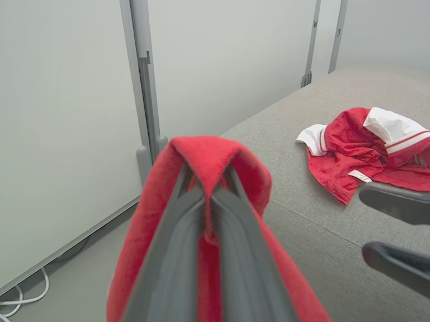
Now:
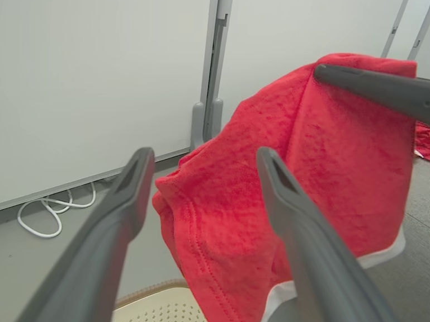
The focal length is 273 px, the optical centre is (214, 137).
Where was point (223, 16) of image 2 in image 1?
[144, 54]
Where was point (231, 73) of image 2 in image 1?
[168, 108]
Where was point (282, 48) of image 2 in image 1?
[215, 69]
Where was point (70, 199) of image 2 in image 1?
[19, 296]
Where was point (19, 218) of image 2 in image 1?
out of view
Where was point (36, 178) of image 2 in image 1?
out of view
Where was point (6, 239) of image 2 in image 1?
out of view
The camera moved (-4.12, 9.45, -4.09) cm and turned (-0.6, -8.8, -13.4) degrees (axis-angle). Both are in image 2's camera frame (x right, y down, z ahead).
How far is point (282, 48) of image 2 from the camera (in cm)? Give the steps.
In image 1: (215, 69)
Lens distortion: small
Corrected for the turn = (215, 69) rotated by (0.6, 8.8, 13.4) degrees = (273, 72)
Disparity in y = 72 − 48 = 24 px
Pixels from centre = 72 − 137 = -65 px
Depth = (focal length × move down − pixels from centre × move ahead) ÷ disparity = (273 × 9.45 − (-65) × (-4.09)) ÷ 24 = (2579.85 − 265.85) ÷ 24 = 2314 ÷ 24 = 96.4 cm
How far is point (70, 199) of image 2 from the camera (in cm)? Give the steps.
In image 1: (19, 296)
Lens distortion: too large to triangulate
Depth ≈ 76.2 cm
